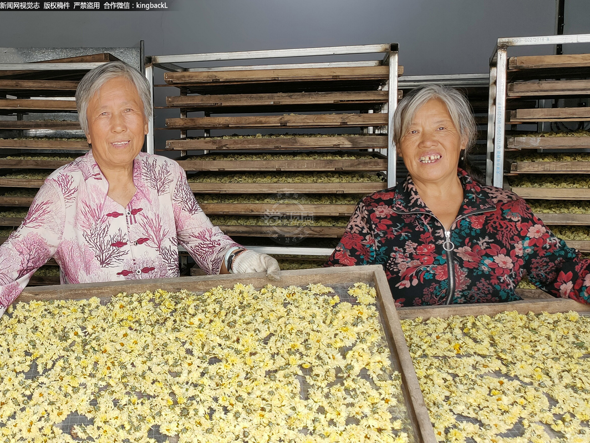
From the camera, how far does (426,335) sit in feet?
5.14

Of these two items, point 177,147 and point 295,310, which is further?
point 177,147

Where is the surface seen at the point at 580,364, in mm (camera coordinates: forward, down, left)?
(1401, 413, -825)

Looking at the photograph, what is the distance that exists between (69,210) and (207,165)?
1.46 metres

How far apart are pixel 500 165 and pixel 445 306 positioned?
1.61 metres

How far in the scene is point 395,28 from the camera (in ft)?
18.9

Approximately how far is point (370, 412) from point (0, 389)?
0.96 metres

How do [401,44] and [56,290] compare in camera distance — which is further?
[401,44]

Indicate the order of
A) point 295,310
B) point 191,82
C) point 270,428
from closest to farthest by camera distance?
point 270,428, point 295,310, point 191,82

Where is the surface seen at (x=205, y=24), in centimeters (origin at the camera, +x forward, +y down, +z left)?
(596, -238, 108)

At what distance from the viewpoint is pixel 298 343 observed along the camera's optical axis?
1.37 meters

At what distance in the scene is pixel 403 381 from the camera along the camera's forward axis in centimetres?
119

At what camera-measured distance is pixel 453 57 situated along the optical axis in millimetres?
5783

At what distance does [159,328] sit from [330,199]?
2.19 m

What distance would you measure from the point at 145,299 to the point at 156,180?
26.9 inches

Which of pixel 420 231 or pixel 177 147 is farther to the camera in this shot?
pixel 177 147

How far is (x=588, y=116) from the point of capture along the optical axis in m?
2.85

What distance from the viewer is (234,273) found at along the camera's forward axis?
188 cm

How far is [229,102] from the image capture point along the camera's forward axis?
3242 millimetres

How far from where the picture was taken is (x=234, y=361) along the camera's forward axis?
4.31 ft

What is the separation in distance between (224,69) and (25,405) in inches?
119

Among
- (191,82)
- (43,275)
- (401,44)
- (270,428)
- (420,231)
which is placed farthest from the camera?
(401,44)

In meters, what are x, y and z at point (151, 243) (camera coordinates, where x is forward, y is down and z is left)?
(2.08, 0.09, 0.60)
